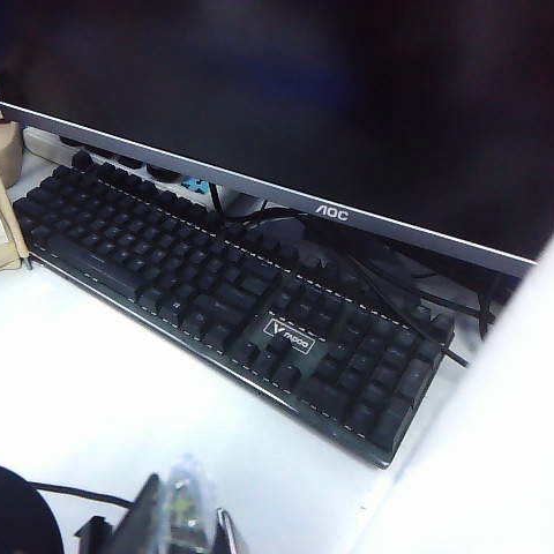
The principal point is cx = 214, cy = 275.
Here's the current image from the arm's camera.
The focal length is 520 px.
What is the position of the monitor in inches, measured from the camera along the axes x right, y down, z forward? (4.9, -3.9, 13.2)
